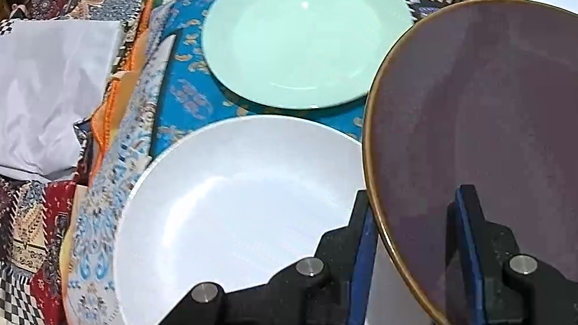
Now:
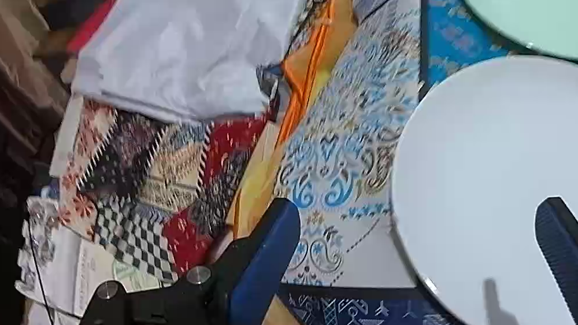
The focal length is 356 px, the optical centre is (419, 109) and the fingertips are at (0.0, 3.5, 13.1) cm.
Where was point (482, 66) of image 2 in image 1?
[194, 137]
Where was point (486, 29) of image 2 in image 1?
[219, 84]
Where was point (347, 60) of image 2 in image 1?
[123, 121]
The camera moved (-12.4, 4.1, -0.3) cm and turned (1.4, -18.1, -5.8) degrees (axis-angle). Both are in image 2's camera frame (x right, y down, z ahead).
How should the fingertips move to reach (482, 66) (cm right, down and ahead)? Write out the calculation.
Same point in image 1: (194, 137)
Lens distortion: too large to triangulate
Depth: about 24.2 cm
Right of the camera = (x - centre x) * depth / focal length = (482 - 419) * 24.2 / 356 = 4.3 cm
Down from the camera = (y - centre y) * depth / focal length = (66 - 109) * 24.2 / 356 = -2.9 cm
Offset = (right, down, depth) - fingertips = (4.3, -2.9, 24.2) - (0.0, 3.5, 13.1) = (4.3, -6.4, 11.1) cm
Between the fingers? no
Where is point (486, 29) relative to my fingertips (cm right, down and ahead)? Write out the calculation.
Same point in image 1: (219, 84)
Lens distortion: too large to triangulate
Depth: about 28.9 cm
Right of the camera: about 5.6 cm
Down from the camera: about -6.7 cm
Offset = (right, down, depth) - fingertips = (5.6, -6.7, 28.9) - (0.0, 3.5, 13.1) = (5.6, -10.2, 15.8) cm
Between the fingers? no
